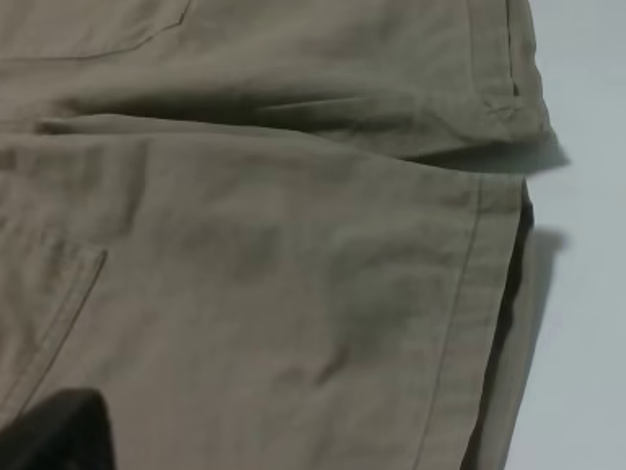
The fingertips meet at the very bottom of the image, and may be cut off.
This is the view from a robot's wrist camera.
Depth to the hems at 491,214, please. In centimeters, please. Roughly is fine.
Around 45 centimetres.

